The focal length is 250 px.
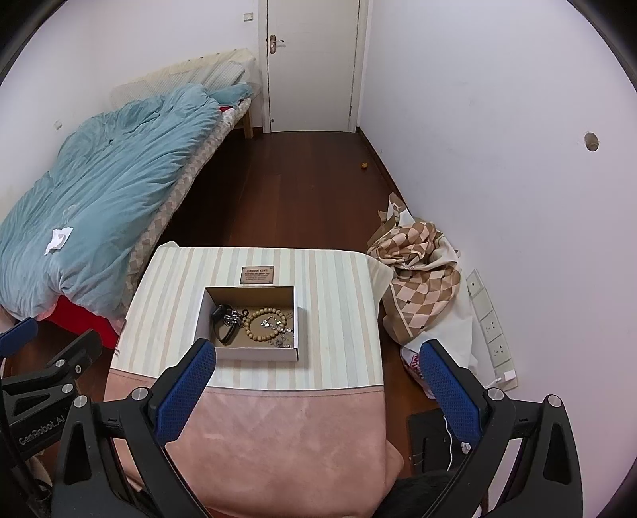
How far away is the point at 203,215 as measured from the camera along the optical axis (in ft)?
4.421

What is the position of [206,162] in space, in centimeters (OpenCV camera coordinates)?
(-53.4, -52.2, 101.9)

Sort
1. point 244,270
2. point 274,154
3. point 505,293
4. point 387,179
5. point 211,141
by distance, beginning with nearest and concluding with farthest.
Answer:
point 244,270
point 505,293
point 211,141
point 387,179
point 274,154

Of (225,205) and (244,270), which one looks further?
(225,205)

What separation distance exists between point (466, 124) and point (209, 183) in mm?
1612

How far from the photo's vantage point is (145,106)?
1190 millimetres

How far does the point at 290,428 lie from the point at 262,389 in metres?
0.085

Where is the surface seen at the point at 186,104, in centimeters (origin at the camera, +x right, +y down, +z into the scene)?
(-79.9, -101.9, 109.5)

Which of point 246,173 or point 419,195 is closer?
point 419,195

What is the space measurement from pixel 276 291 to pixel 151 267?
374 millimetres

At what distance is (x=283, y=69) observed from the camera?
1642mm

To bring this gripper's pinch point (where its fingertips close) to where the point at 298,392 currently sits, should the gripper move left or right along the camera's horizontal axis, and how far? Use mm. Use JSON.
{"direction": "left", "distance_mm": 33}

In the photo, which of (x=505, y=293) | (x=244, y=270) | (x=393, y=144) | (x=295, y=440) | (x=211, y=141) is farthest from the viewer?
(x=393, y=144)

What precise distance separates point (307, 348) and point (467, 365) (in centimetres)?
56.8

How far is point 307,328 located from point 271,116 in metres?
2.293

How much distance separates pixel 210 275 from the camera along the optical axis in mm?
536

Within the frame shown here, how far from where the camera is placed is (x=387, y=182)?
5.225ft

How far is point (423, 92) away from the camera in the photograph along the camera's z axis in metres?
0.891

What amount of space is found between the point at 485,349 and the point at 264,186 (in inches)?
59.91

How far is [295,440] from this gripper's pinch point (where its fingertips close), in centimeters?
32.2

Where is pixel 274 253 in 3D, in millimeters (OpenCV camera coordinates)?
(-101, -41, 582)

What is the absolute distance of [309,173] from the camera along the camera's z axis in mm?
1661

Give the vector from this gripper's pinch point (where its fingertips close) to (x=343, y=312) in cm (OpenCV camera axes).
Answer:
(5.2, 4.9, 36.3)

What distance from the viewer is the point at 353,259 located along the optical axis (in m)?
0.580

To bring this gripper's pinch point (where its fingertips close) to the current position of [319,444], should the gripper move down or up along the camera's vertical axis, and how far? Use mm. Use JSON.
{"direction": "down", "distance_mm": 250}

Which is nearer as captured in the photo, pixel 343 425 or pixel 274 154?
pixel 343 425

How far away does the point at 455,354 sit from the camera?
66.5cm
